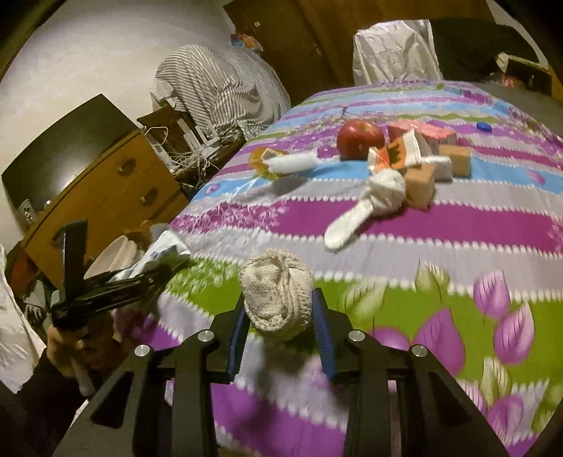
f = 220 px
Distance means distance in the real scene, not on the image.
- d(the point at [214, 329], the point at [327, 189]): 0.228 metres
- d(the point at [103, 178], the point at [259, 121]): 1.129 metres
- d(the point at [236, 110], the point at [457, 229]): 1.501 metres
- depth reading for the point at [103, 178]: 0.673 metres
- farthest of the point at [259, 121] and the point at [315, 65]: The point at [315, 65]
- sensor-to-point at [327, 189] distance: 0.266 metres
- the point at [236, 110] depth estimate: 1.272 metres
- deeper of the point at [457, 229] and the point at [214, 329]: The point at [457, 229]
